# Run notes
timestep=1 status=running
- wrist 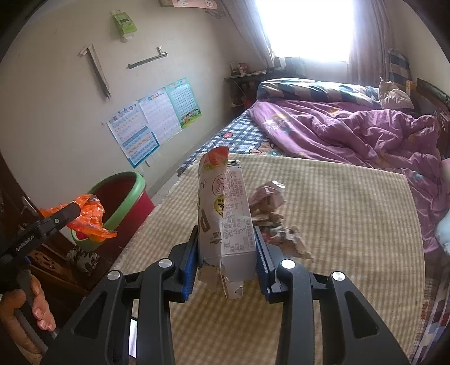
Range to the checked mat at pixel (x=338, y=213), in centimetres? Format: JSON {"answer_cm": 23.3}
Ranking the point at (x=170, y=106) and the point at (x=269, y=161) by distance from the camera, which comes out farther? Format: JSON {"answer": "point at (x=170, y=106)"}
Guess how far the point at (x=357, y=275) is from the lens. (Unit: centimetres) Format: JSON {"answer_cm": 15.6}
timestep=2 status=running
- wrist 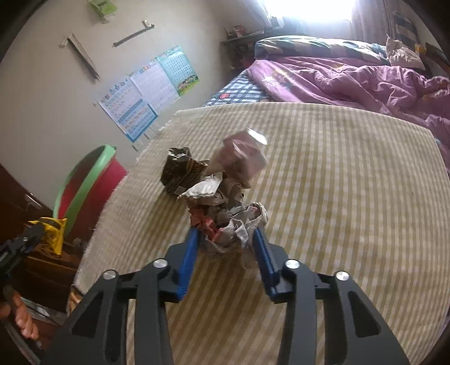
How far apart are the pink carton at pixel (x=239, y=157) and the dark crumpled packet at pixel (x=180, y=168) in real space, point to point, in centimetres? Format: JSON {"answer_cm": 9.6}
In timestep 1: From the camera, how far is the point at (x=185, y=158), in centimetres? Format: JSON {"answer_cm": 209.5}
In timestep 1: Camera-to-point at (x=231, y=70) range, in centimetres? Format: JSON {"answer_cm": 243.2}
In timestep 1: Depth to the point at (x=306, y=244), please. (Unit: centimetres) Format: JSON {"answer_cm": 21.6}
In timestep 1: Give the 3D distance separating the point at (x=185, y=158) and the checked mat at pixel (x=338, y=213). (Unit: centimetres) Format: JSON {"answer_cm": 202.5}
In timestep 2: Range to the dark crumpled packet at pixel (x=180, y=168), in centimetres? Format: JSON {"answer_cm": 19.7}
